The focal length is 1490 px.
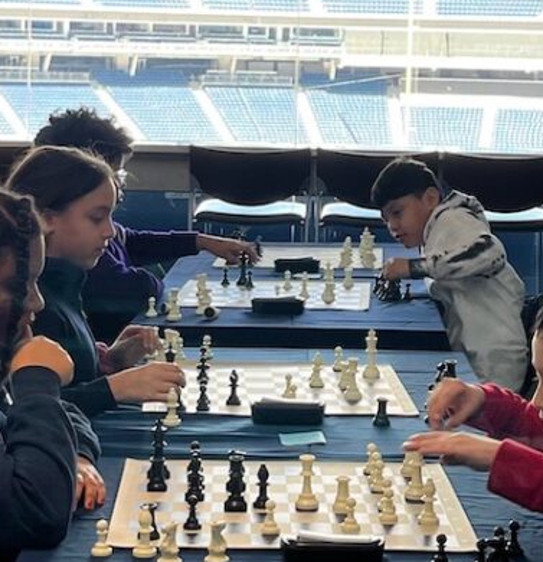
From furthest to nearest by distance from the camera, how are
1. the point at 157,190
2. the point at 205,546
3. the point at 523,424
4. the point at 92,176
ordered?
the point at 157,190, the point at 92,176, the point at 523,424, the point at 205,546

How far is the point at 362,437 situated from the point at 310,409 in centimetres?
13

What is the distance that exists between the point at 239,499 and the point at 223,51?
6.36m

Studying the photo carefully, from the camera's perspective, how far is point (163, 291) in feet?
14.9

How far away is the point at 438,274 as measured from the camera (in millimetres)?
4304

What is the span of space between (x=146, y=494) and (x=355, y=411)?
0.73 meters

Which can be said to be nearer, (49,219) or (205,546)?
(205,546)

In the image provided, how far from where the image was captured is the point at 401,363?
11.4 feet

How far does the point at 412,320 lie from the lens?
397 centimetres

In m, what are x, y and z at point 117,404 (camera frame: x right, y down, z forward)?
(-0.30, 0.24, 2.89)

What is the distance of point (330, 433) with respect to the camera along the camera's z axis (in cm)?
273

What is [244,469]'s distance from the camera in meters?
2.35

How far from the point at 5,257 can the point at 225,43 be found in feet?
20.9

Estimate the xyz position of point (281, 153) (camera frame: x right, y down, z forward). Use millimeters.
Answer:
(46, -587, 6886)

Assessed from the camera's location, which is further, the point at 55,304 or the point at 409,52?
the point at 409,52

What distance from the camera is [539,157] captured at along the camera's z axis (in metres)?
6.81

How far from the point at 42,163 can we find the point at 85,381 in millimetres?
479

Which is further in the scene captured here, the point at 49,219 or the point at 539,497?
the point at 49,219

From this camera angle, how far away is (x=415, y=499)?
224cm

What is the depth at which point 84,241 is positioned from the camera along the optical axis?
3.19 metres

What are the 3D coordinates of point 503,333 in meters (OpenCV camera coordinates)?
(0.67, 0.15, 4.28)

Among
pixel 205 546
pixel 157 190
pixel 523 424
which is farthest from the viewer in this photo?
pixel 157 190

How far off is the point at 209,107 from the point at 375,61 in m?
0.98
